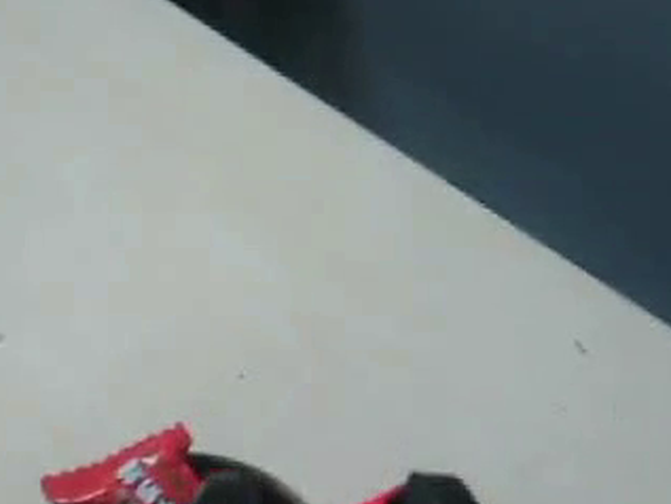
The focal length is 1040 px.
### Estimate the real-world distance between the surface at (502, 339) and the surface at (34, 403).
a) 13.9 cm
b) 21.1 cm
a

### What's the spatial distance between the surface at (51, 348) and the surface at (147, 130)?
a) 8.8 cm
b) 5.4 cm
a

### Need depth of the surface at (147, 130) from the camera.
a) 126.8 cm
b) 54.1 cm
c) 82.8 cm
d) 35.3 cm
d

